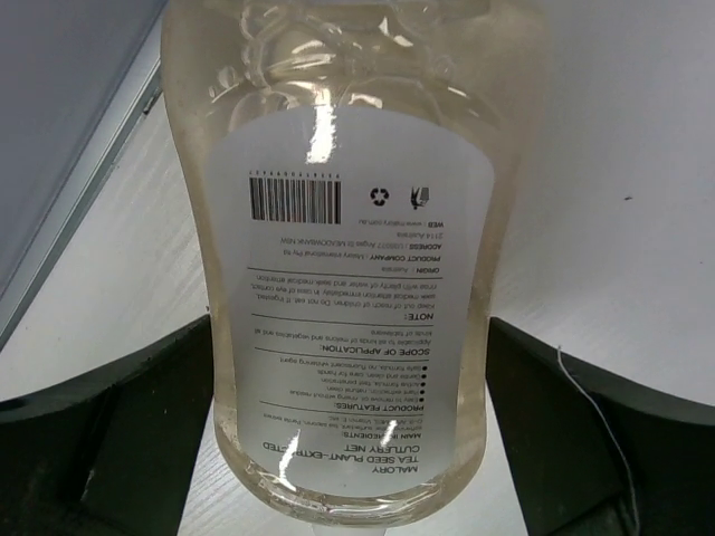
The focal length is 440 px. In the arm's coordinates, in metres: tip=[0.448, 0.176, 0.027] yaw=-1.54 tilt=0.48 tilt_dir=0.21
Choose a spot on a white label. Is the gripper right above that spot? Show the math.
White label: at (349, 211)
Where the gripper would land: (353, 328)
Error right in the picture ≈ 0.002 m
Error up in the picture ≈ 0.050 m
Picture right, in the arm's axes = (cos(yaw), sin(yaw)) = (cos(-1.54), sin(-1.54)) = (0.031, -1.000)
Picture up, in the arm's axes = (-sin(yaw), cos(yaw)) = (1.000, 0.031)
Move = error right × picture right + error up × picture up = 0.002 × (0.031, -1.000) + 0.050 × (1.000, 0.031) = (0.050, 0.000) m
Target = tip + move = (0.448, 0.176) + (0.050, 0.000) = (0.498, 0.176) m
Distance to move = √(0.050² + 0.000²) = 0.050 m
Lined up (within 0.02 m)? 0.050 ≥ 0.02, so no
